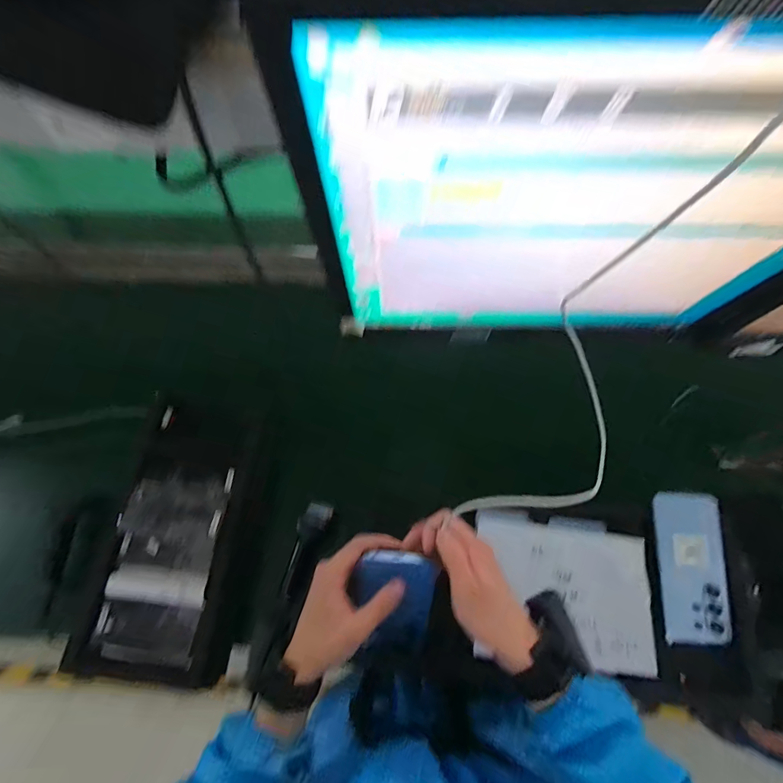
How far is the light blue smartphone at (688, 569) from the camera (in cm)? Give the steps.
Opposite edges: (684, 493), (700, 645)
Real size across the line of sight ~ 19.2 cm
Size in pixels = sqrt((700 - 684)**2 + (645 - 493)**2) = 153 px
Focal length ~ 400 px
Distance from the camera = focal length * real size / size in pixels = 400 * 19.2 / 153 = 50.2 cm
